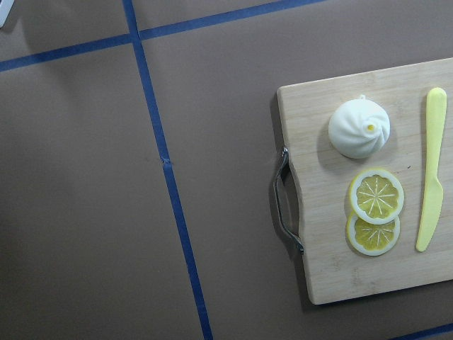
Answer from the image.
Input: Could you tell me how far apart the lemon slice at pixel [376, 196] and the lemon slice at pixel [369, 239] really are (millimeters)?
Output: roughly 48 millimetres
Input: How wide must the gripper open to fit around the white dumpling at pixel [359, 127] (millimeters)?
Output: roughly 57 millimetres
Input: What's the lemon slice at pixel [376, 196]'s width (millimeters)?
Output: roughly 58 millimetres
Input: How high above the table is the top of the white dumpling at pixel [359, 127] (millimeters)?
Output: roughly 48 millimetres
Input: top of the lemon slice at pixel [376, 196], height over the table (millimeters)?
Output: roughly 18 millimetres
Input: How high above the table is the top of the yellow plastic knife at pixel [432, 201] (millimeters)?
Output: roughly 17 millimetres
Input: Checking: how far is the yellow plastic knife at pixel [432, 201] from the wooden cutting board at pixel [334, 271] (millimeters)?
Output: roughly 130 millimetres
